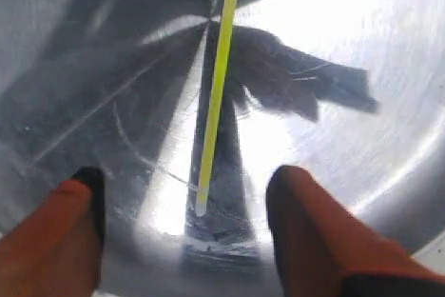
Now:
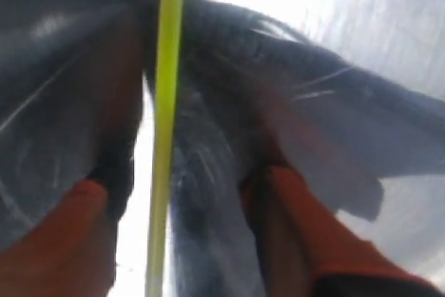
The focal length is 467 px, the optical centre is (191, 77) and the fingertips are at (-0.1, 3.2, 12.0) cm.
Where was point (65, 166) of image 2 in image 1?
[157, 112]
